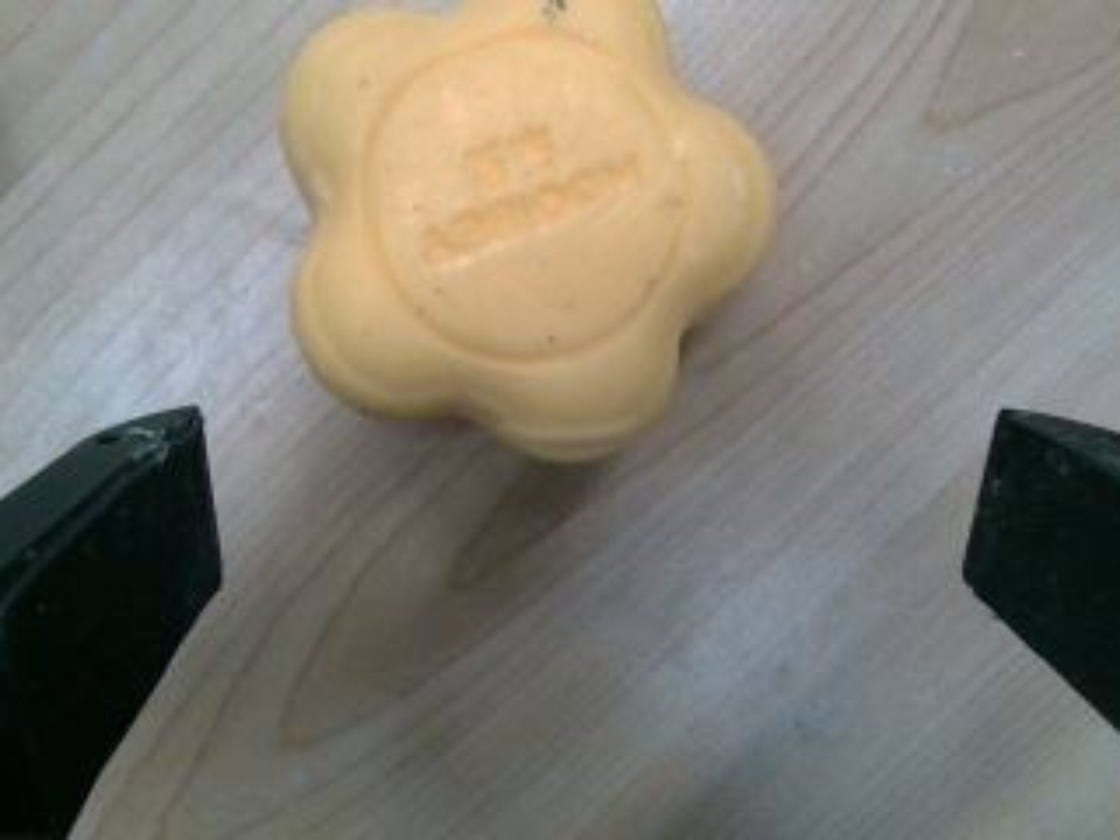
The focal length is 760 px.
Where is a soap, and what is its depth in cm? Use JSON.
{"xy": [544, 201], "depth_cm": 8.6}
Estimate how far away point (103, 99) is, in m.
0.117
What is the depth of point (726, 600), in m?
0.128
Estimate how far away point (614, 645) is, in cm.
12.8
